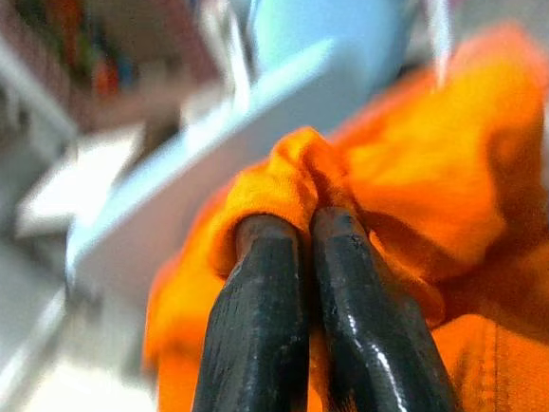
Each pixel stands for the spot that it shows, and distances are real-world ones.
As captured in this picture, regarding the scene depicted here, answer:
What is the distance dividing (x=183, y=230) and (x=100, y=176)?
26.94 inches

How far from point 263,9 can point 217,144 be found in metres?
0.48

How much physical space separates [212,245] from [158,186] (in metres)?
0.30

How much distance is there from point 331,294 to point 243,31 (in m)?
0.83

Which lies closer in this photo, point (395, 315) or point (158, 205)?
point (395, 315)

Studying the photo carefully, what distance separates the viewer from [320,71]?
0.42 m

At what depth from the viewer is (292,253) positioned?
0.07 meters

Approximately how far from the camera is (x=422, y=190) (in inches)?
3.97

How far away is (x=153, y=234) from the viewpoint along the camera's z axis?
0.38 metres

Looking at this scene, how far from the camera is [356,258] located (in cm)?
6.8

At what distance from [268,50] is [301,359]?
0.78 metres

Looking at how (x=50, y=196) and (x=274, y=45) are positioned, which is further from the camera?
(x=50, y=196)

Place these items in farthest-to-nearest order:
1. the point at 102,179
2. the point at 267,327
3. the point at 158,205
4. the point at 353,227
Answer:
the point at 102,179 > the point at 158,205 > the point at 353,227 > the point at 267,327

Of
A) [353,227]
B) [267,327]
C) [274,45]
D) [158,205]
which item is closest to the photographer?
[267,327]

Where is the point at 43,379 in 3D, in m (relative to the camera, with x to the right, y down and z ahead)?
(-0.634, 0.475, 1.062)

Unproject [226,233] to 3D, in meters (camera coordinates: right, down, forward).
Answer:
(-0.011, 0.006, 0.087)

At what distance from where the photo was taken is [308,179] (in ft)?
0.32

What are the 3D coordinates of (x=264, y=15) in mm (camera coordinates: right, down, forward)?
(-20, -371, 747)

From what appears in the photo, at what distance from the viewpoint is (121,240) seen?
366 mm

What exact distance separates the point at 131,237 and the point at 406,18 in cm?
62.4

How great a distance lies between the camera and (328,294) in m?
0.07

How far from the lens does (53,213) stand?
0.93 m

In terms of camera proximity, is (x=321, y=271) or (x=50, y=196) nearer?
(x=321, y=271)
